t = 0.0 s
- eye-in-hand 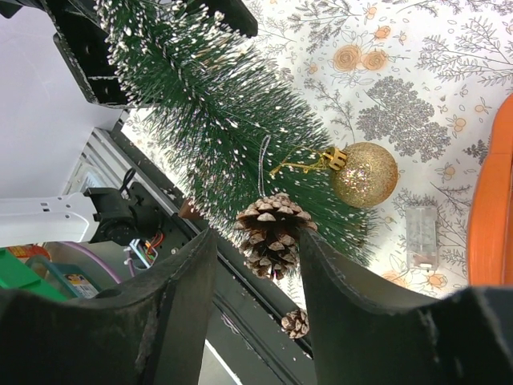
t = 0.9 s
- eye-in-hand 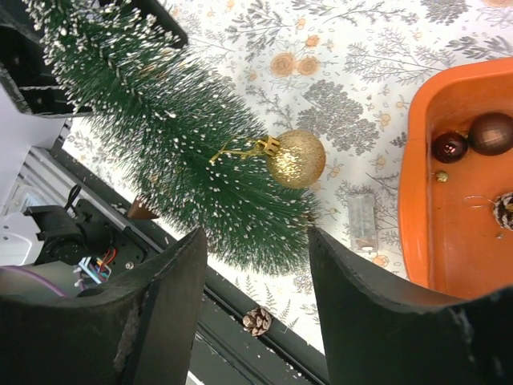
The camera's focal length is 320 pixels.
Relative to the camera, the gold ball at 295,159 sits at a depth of 18.9 centimeters.
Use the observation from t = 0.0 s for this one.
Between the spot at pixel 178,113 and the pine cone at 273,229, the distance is 6.9 centimeters.
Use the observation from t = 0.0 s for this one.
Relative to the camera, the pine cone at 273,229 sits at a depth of 14.0 centimeters.
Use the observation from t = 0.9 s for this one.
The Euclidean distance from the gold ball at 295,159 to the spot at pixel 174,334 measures 12.3 centimeters.
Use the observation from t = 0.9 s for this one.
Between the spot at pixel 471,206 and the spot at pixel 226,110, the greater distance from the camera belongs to the spot at pixel 471,206.
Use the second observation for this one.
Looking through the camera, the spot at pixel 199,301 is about 13.1 centimeters away.
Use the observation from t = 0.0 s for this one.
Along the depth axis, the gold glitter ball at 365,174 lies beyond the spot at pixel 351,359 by 9.9 centimeters.
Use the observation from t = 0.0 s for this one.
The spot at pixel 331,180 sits 17.9 centimeters from the camera.
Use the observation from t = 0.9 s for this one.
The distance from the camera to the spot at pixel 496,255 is 36.1 centimeters.
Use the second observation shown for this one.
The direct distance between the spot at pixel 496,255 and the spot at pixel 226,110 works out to 36.4 centimeters.
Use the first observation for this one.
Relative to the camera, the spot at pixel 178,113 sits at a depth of 14.6 centimeters.
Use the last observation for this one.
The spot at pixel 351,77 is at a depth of 44.7 centimeters.
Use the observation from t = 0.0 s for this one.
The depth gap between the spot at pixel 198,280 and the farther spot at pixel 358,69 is 33.6 centimeters.
